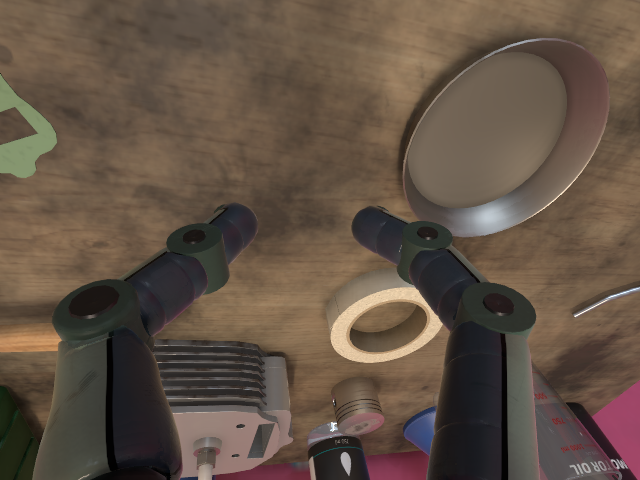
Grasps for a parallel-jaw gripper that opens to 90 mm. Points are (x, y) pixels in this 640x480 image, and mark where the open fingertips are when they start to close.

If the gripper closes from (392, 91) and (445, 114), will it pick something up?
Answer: Yes

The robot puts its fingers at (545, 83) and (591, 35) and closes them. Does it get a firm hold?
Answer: Yes

